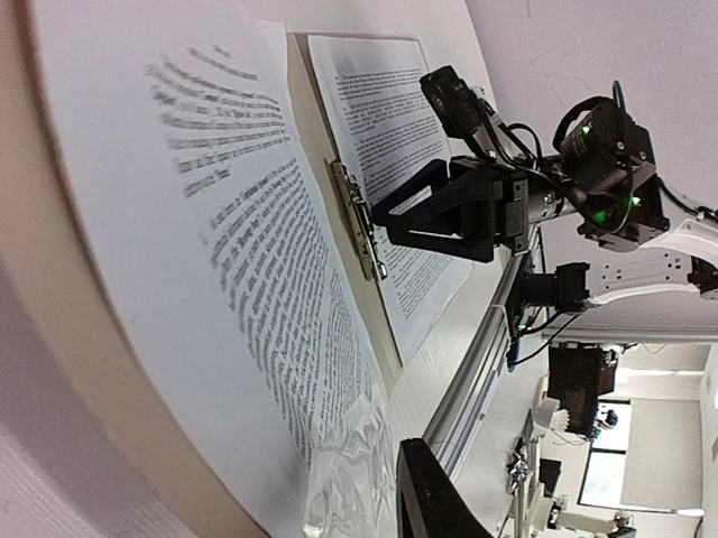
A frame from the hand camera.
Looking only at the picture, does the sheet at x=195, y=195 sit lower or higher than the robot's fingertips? higher
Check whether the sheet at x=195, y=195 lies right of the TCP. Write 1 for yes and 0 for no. 0
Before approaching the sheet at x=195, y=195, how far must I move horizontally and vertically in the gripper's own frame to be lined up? 8.4 centimetres left; 3.8 centimetres up
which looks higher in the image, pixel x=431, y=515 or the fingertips the fingertips
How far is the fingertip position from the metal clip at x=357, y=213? approx. 22.5 centimetres
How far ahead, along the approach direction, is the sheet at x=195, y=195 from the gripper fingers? approx. 13.0 centimetres
